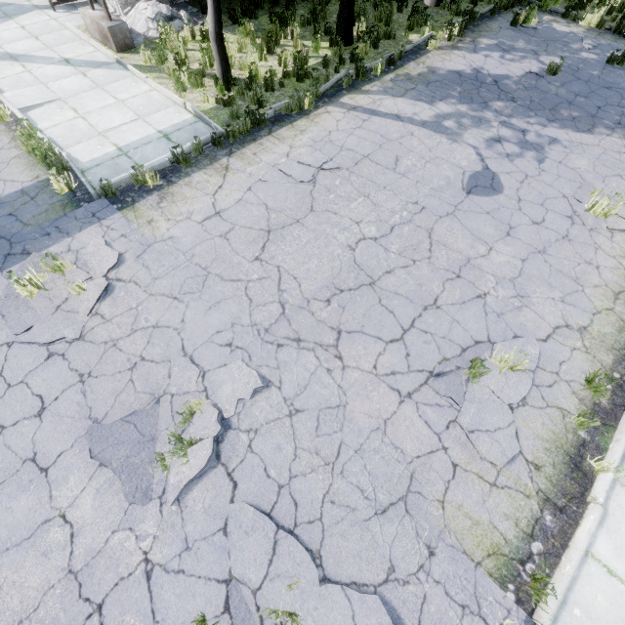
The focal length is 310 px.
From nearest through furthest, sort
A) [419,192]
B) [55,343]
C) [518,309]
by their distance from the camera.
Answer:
[55,343]
[518,309]
[419,192]

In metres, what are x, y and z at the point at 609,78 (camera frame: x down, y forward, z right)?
(-7.30, 9.75, 9.28)

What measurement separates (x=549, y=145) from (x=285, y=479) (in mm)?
9538

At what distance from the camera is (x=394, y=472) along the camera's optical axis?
12.8 ft

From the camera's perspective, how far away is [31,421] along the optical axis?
4.02m

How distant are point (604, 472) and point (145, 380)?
6.01m

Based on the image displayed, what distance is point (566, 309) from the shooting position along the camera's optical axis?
17.3 ft

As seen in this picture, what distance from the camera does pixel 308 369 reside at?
14.9 ft

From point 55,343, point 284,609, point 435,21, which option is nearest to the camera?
point 284,609

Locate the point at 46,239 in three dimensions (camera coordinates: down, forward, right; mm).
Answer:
(-1290, 5539, -4717)

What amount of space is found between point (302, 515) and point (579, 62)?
15356mm

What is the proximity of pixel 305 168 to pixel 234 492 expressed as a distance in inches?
243

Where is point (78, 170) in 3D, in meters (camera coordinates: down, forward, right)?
(-2.86, 6.30, -4.71)

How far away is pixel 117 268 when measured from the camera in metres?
5.29

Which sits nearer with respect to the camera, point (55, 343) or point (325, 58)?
point (55, 343)

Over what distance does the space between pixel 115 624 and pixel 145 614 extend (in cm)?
28

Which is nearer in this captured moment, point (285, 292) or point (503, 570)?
point (503, 570)

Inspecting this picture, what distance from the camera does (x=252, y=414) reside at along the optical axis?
4176 mm

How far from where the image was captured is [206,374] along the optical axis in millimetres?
4426

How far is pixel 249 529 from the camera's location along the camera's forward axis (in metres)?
3.49

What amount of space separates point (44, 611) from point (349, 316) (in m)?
4.77

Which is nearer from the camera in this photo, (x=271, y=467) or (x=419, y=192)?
(x=271, y=467)

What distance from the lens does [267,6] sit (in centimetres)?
1159
